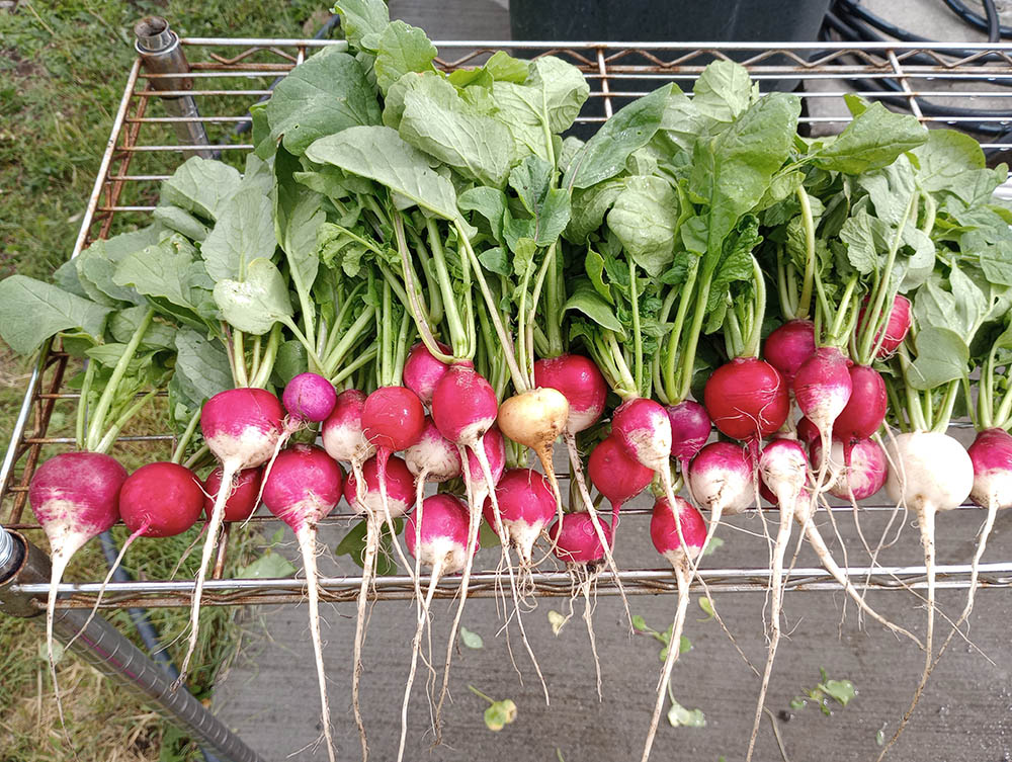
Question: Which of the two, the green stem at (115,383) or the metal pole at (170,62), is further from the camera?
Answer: the metal pole

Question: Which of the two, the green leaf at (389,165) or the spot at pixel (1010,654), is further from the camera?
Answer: the spot at pixel (1010,654)

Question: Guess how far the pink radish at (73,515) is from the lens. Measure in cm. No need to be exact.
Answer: 48 centimeters

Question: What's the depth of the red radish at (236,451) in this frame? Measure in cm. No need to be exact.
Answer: 48 centimeters

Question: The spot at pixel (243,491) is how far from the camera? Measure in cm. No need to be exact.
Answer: 50 centimeters

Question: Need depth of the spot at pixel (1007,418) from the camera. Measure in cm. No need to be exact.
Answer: 54 centimeters

